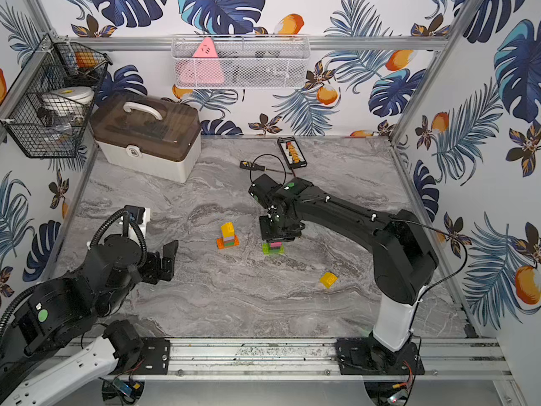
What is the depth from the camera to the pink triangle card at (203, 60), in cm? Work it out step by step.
Real size ≈ 12.6 cm
Opposite edges: (203, 38), (203, 83)
Size in the image = 83 - 38 = 45 px
Focal length ≈ 310 px
Distance from the camera = focal length · real size / size in the image = 310 · 12.6 / 45 = 86.8 cm
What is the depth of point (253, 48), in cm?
94.4
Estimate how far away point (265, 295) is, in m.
0.858
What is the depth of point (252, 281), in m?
0.883
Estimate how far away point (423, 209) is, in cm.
109.0
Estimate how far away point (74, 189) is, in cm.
112.5
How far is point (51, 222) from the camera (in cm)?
98.8
